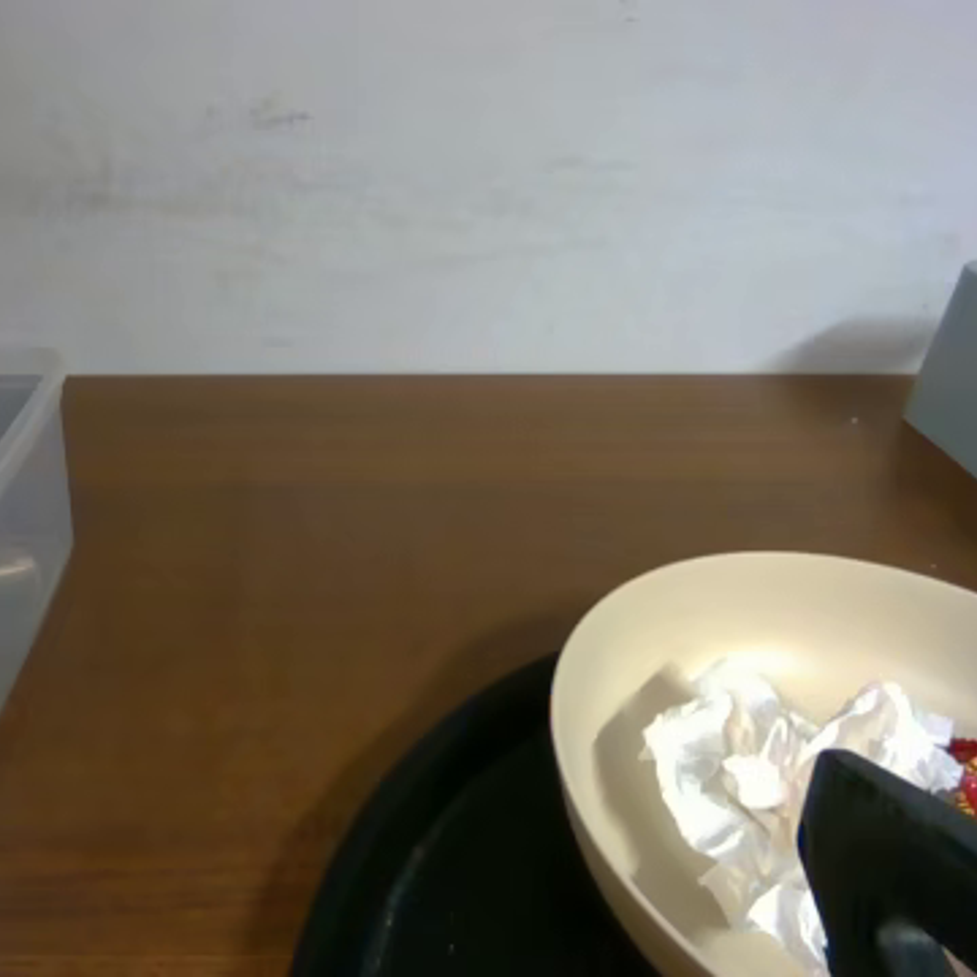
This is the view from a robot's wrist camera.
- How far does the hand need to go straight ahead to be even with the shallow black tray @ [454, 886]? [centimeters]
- 12.1 cm.
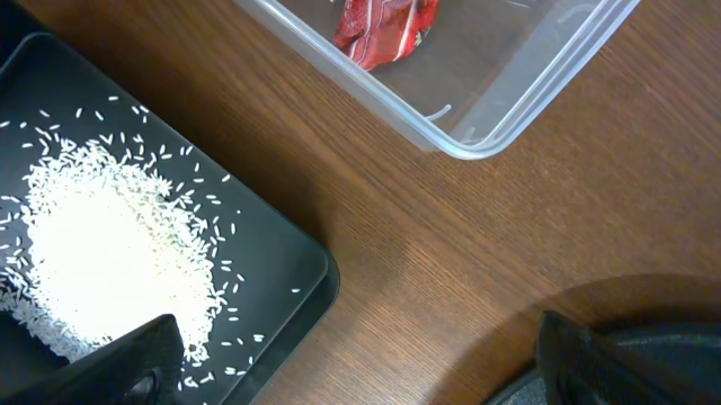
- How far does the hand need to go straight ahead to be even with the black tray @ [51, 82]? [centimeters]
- 17.5 cm.
